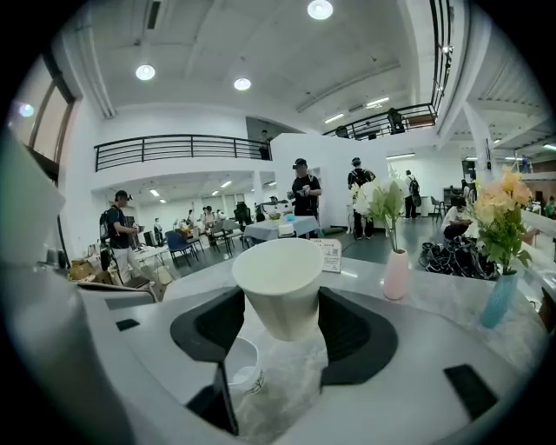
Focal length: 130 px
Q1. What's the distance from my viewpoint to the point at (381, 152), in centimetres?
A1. It's 250.8 centimetres away.

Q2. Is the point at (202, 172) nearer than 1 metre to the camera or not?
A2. No

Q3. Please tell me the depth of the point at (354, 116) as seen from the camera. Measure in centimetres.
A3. About 396.7 centimetres from the camera.

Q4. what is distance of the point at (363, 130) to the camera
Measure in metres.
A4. Roughly 3.637 metres.

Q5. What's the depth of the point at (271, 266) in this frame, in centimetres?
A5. 8.5 centimetres from the camera.

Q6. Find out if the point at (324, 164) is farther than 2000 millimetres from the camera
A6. Yes

